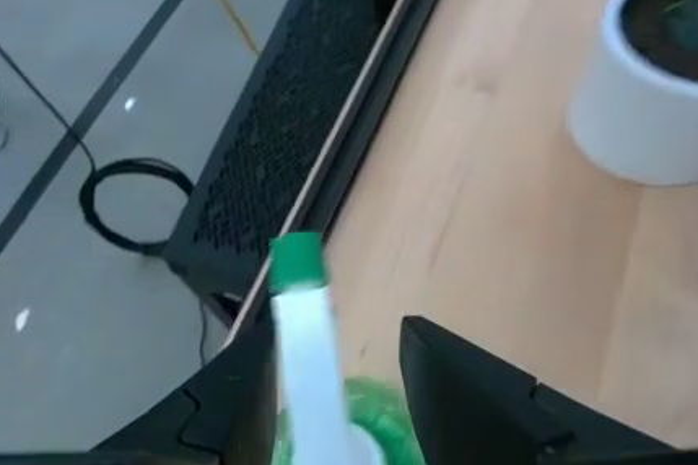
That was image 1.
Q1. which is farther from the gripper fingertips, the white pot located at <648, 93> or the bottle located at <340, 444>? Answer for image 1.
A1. The white pot.

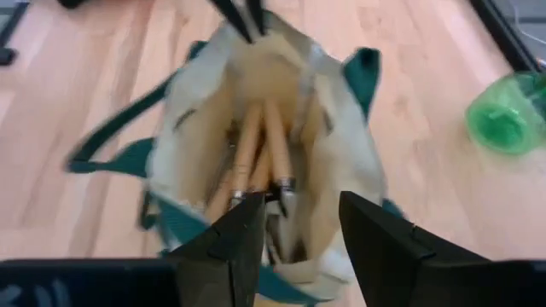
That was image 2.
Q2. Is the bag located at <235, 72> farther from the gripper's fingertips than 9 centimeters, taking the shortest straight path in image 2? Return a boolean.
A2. True

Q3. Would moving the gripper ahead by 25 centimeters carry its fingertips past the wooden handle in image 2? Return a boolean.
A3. True

